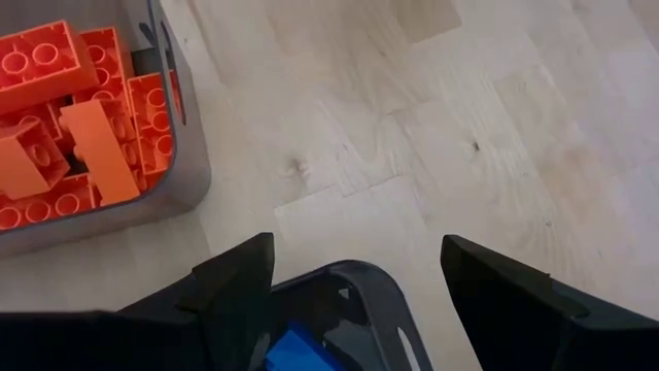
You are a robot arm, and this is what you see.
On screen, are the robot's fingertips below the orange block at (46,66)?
Yes.
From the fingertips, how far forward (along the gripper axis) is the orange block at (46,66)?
9.8cm.
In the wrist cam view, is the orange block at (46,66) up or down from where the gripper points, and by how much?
Up: 5.4cm.
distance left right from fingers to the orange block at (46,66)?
Left: 16.8cm.
